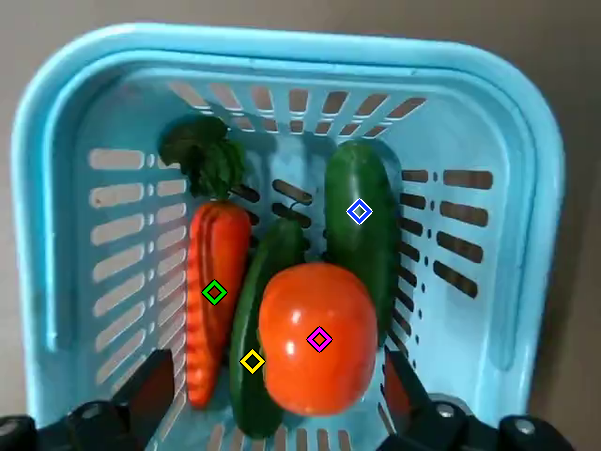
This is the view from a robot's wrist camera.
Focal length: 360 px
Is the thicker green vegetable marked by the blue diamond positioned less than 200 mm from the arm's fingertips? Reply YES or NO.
YES
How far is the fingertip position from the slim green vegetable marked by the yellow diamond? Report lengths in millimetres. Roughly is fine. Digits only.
113
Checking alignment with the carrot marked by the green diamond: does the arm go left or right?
left
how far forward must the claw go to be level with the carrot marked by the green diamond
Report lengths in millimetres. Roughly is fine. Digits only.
97
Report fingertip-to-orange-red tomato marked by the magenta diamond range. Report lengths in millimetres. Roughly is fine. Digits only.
39
